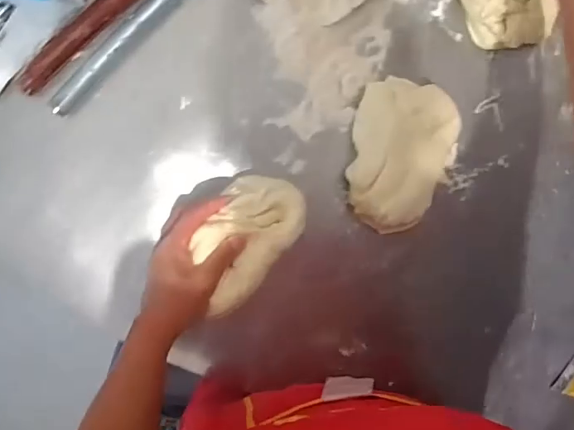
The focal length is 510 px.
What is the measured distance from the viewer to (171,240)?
1.491 feet

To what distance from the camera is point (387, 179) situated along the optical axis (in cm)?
49.7

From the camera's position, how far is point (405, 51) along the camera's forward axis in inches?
21.13

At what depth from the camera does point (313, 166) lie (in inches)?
21.13

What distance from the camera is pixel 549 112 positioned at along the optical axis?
0.560m

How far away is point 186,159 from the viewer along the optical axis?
0.537m

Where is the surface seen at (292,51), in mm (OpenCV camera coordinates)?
(7, -170, 512)

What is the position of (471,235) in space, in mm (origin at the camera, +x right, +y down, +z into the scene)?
(215, 29, 570)

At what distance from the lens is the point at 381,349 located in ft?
1.892

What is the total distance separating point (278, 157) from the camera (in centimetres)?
53.3

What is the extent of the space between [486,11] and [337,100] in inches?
7.70

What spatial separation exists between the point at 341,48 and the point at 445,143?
0.488ft

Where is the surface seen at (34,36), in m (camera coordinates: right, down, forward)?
(-0.265, -0.181, 0.460)

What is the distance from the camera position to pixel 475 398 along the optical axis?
598mm

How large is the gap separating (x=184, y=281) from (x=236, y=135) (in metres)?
0.169
